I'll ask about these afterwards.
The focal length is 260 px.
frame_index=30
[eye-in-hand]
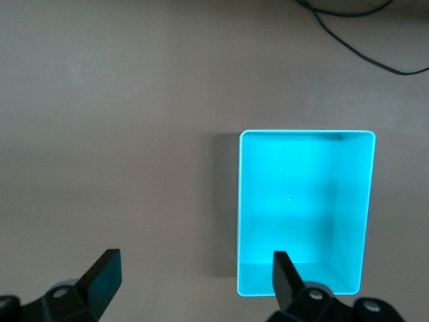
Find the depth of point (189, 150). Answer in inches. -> 21.4 inches
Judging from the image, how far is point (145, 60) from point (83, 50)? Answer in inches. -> 4.8 inches
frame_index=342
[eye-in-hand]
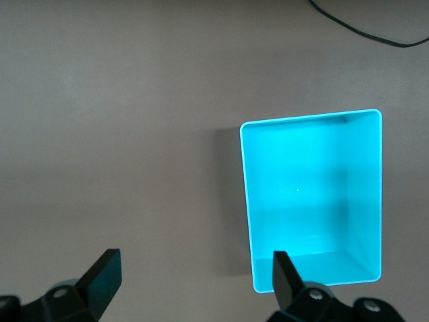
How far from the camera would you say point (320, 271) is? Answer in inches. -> 19.9 inches
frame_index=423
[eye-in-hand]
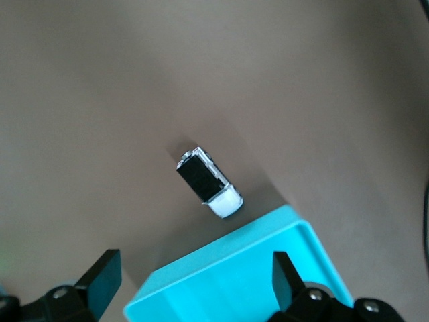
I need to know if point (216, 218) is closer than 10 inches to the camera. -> No
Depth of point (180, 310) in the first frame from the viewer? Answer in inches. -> 23.3 inches
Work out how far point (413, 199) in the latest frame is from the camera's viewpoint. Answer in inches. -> 16.5 inches
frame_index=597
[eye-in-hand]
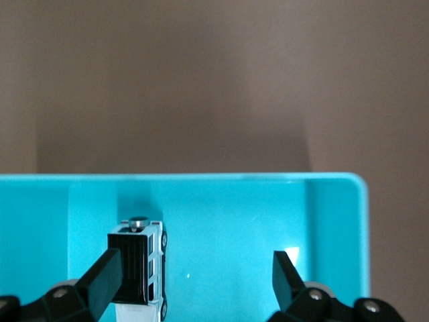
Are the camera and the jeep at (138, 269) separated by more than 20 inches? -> No
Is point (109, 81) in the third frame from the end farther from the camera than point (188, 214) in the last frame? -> Yes
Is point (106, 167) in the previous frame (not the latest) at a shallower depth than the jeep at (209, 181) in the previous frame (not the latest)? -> No
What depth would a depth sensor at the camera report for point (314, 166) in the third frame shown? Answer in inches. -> 16.6 inches
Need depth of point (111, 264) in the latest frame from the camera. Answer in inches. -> 5.3 inches
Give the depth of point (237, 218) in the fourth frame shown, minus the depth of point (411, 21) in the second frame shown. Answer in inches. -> -7.8 inches
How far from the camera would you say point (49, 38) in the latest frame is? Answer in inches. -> 13.1 inches
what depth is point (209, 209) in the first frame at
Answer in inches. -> 22.1 inches
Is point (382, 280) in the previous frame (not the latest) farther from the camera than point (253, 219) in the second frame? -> No
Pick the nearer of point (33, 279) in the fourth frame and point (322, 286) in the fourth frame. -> Point (322, 286) in the fourth frame
